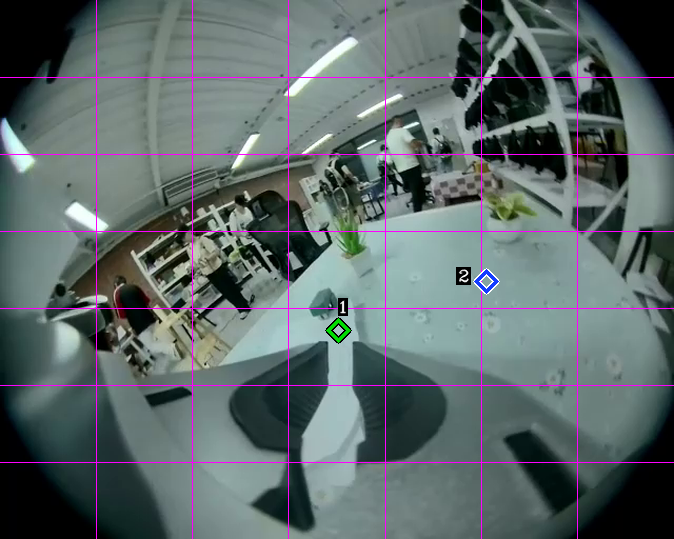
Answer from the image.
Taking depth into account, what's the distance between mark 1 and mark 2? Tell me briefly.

roughly 21.9 centimetres

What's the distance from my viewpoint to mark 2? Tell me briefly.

16.8 centimetres or so.

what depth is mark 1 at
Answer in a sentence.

It's roughly 21.8 centimetres from the lens.

